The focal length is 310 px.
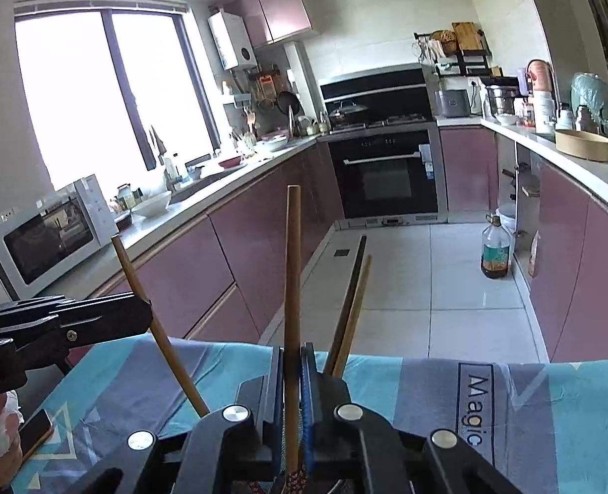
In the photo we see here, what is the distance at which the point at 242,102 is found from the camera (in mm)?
2197

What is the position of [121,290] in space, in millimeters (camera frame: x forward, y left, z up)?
(717, 497, -109)

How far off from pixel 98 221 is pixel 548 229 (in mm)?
1572

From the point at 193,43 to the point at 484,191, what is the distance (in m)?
2.428

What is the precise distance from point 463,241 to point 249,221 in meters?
1.403

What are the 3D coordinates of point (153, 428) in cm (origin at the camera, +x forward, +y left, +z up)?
(28.0, 17.7, -21.0)

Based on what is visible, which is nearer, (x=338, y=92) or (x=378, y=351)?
(x=378, y=351)

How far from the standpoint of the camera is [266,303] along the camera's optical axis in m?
1.433

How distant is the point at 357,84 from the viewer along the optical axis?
2244 millimetres

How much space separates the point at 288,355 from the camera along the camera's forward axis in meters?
0.107

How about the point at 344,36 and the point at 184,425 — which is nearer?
the point at 184,425

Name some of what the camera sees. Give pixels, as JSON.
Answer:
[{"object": "phone", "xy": [34, 433]}]

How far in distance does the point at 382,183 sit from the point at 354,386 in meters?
2.064

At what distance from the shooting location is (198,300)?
100.5 centimetres

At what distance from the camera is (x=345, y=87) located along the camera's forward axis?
2293mm

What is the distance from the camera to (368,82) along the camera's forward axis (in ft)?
7.230

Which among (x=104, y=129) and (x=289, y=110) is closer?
(x=104, y=129)

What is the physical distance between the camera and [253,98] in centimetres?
232.6
